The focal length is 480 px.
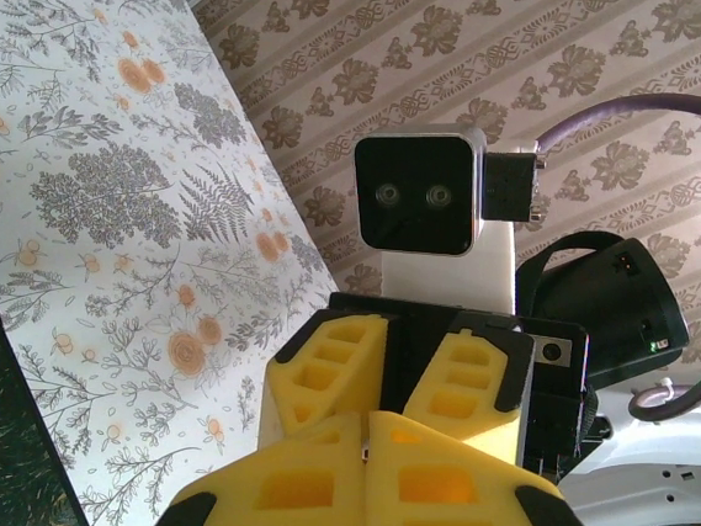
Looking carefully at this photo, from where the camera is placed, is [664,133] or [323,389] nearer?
[323,389]

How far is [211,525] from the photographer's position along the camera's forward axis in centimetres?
5.7

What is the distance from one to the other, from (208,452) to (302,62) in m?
0.571

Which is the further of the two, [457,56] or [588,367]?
[457,56]

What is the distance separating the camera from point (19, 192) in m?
0.334

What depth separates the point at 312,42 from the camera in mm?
714

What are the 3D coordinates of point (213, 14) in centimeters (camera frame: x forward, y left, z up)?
(74.4, 21.4, 38.9)

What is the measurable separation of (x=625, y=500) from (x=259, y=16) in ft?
2.500

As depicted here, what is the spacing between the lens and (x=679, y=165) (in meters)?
0.624

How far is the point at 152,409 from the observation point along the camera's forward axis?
35.5cm

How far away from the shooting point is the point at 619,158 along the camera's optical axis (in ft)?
2.105

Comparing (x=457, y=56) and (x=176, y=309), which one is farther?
(x=457, y=56)

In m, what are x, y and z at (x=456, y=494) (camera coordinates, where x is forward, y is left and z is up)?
(0.071, -0.016, -0.035)

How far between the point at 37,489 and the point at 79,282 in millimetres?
188

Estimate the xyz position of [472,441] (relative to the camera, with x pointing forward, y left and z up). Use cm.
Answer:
(10.1, -2.6, -3.8)

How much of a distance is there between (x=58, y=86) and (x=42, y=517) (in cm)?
35.8

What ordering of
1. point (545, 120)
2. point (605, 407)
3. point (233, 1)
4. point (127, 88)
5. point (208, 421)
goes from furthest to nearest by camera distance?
point (233, 1), point (545, 120), point (127, 88), point (208, 421), point (605, 407)

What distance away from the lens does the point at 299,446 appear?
0.249ft

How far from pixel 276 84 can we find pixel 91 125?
1.232 feet

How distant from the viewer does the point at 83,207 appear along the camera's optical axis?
14.87 inches

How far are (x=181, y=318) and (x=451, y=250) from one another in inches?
12.52

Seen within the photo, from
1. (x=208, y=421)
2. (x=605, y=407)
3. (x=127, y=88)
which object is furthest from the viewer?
(x=127, y=88)

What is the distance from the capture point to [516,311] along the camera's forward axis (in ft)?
0.760
